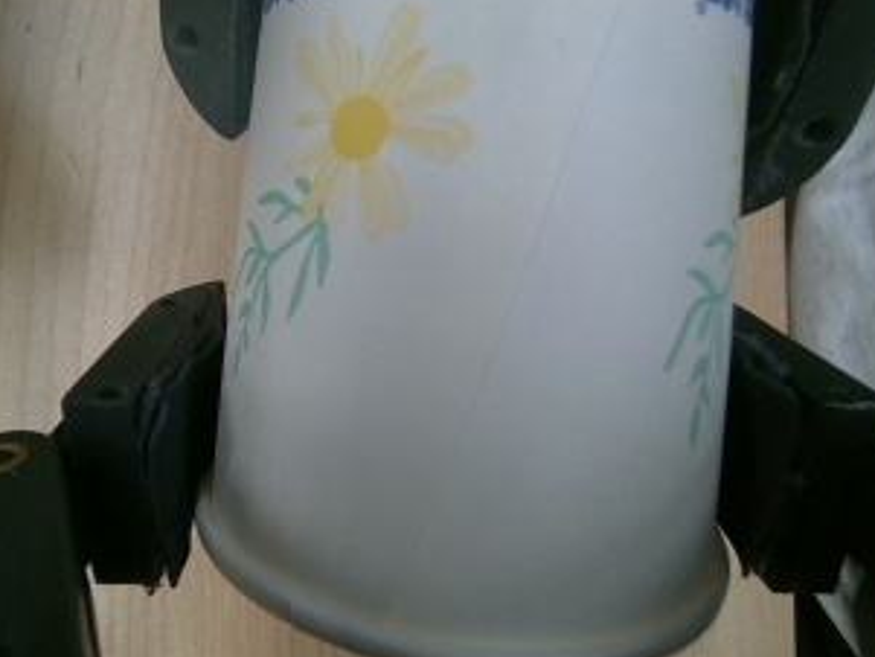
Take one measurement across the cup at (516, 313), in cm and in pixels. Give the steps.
Physical size: about 5.0 cm
Opposite edges: (232, 300), (731, 324)
Size in the image = sqrt((731 - 232)^2 + (324 - 300)^2) = 500 px
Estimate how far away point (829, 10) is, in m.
0.061
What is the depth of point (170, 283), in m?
0.166
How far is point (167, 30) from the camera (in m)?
0.072
